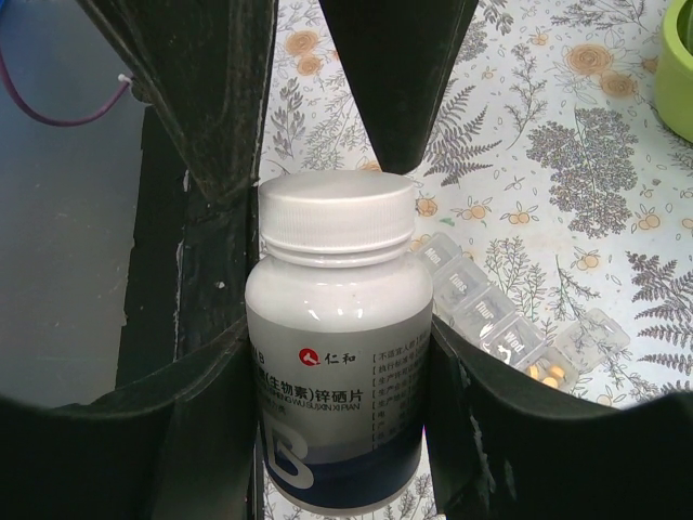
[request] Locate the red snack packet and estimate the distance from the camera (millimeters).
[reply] I don't see the red snack packet anywhere in the frame.
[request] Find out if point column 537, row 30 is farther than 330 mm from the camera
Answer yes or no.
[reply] Yes.
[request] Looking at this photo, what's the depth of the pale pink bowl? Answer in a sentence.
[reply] I can't answer that: there isn't a pale pink bowl in the photo.
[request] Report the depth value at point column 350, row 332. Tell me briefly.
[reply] Maybe 94 mm.
